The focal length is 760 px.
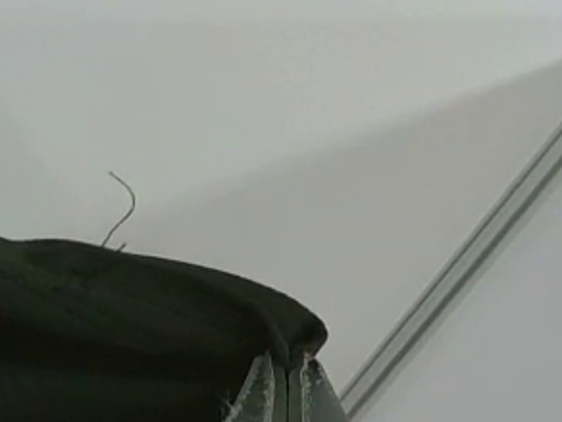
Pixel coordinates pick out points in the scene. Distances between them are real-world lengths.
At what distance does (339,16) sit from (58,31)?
26.6 cm

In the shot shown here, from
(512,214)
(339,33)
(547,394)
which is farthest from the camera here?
(512,214)

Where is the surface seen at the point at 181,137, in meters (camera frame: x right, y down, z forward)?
(-0.099, -0.072, 0.764)

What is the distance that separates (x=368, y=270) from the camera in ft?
2.69

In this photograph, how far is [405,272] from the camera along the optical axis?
82.2cm

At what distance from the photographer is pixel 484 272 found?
81.3cm

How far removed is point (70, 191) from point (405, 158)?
1.131 ft

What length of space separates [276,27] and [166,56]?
10.9 centimetres

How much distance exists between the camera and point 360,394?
84.8 cm

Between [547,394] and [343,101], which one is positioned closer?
[547,394]

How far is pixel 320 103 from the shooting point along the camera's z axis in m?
0.76

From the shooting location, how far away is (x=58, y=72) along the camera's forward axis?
0.74m

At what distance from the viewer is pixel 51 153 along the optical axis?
762 millimetres

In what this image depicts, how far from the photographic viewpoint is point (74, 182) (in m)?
0.77

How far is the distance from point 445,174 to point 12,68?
0.44 meters

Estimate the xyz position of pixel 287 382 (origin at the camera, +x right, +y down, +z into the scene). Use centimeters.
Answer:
(0.1, 2.9, 12.7)

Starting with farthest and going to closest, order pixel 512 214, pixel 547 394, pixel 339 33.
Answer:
pixel 512 214 > pixel 339 33 > pixel 547 394

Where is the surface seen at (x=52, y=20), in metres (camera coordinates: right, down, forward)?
(-0.213, -0.177, 0.724)

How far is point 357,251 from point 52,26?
14.85 inches

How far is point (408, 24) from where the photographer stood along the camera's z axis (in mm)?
740

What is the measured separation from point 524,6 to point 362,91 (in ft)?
0.57

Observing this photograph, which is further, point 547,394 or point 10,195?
point 10,195

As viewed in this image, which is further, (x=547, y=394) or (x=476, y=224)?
(x=476, y=224)
